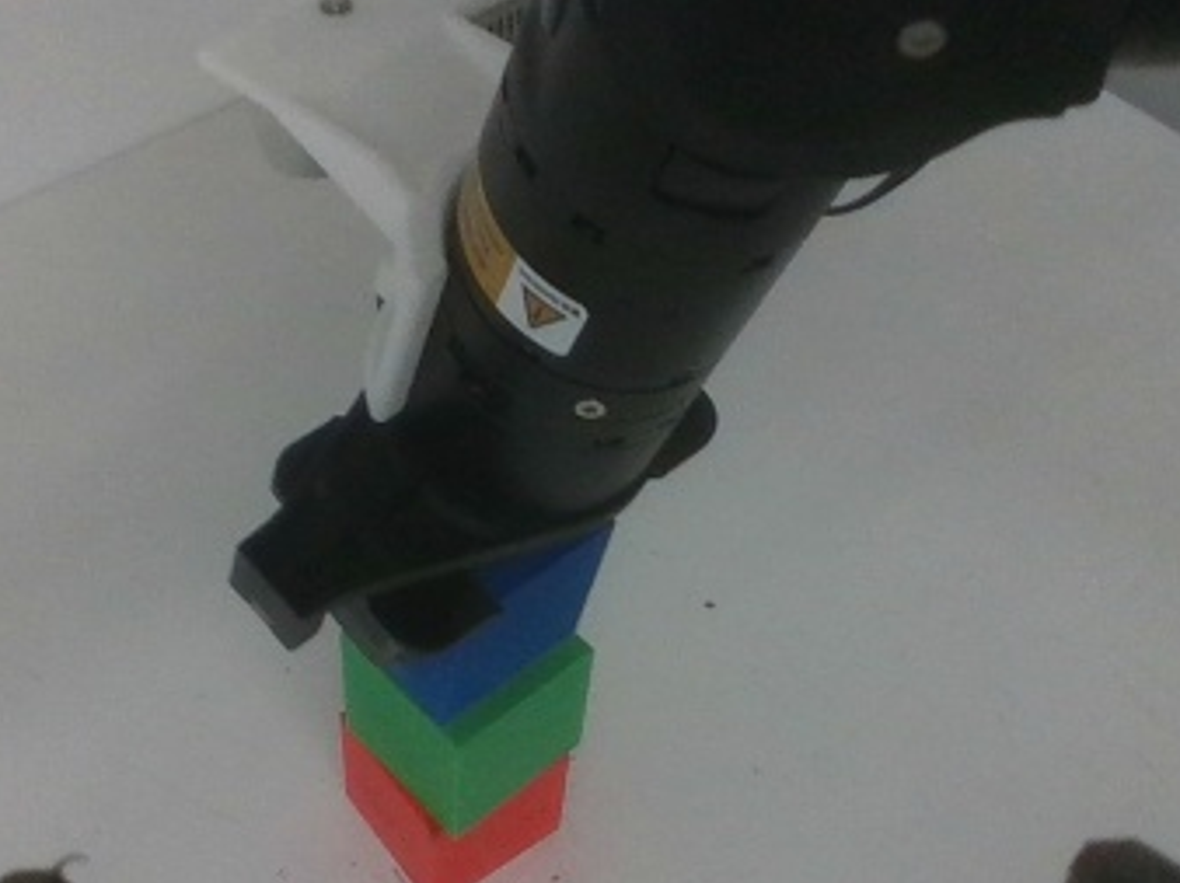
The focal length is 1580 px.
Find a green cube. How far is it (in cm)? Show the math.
Pixel: (462, 762)
Edge pixels: (358, 738), (582, 735)
Apparent size = √((582 − 358)² + (738 − 735)²) = 224 px
Real size ≈ 6.4 cm
Depth = focal length × real size ÷ apparent size = 1580 × 6.4 ÷ 224 = 45.1 cm
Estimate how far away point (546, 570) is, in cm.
37.5
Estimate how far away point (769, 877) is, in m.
0.50
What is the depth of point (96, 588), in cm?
56.0
